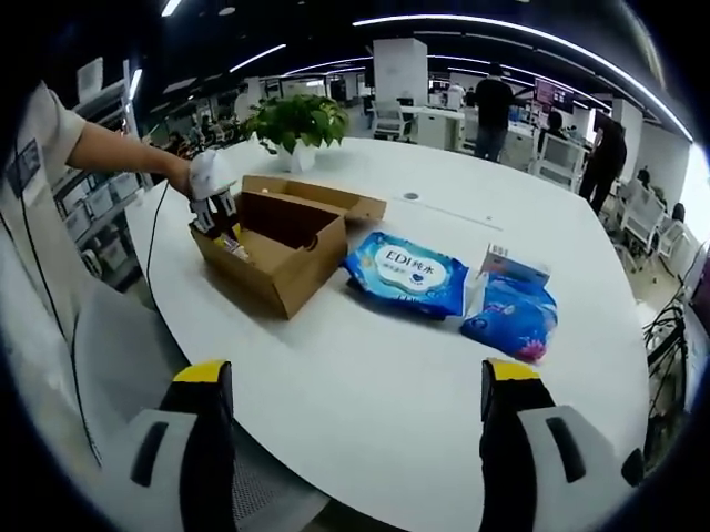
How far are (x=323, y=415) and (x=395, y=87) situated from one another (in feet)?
19.52

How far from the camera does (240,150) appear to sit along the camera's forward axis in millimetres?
1336

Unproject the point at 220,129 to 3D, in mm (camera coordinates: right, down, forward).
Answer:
(-3350, -3285, 4363)

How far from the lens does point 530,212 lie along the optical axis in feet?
1.72

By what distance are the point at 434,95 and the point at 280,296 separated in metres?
5.89

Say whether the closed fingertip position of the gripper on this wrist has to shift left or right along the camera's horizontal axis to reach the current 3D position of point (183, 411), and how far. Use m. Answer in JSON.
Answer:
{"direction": "left", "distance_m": 0.076}

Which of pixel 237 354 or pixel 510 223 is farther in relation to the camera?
pixel 510 223

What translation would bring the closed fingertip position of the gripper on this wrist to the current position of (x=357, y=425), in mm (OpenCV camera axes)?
(-9, 122, 82)

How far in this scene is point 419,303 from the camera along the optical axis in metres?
0.29

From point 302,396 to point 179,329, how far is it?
0.25m

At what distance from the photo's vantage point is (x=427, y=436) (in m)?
0.19

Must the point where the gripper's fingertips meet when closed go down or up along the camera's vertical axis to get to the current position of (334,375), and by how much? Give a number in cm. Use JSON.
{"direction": "down", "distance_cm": 8.1}

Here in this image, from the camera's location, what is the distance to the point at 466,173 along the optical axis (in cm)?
72.8

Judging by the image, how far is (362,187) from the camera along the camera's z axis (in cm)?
64.4

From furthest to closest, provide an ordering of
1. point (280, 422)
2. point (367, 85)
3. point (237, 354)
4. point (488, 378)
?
point (367, 85)
point (237, 354)
point (280, 422)
point (488, 378)

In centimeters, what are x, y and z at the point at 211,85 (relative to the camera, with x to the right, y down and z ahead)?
(-386.7, -471.7, 397.5)

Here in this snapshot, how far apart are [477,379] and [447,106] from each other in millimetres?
5595

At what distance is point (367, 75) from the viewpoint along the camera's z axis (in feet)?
14.46

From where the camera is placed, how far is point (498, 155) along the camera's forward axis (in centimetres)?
220.4

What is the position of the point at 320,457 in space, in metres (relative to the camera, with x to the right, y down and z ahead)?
(-0.038, 0.207, 0.181)

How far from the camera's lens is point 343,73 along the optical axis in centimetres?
454.6

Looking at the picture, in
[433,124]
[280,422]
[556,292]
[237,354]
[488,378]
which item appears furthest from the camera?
[433,124]

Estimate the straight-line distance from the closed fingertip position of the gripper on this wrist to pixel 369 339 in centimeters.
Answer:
17.2

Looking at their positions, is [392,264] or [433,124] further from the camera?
[433,124]

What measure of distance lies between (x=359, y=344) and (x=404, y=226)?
284 millimetres

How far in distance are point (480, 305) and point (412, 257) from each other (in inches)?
5.06

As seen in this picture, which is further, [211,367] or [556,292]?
[556,292]
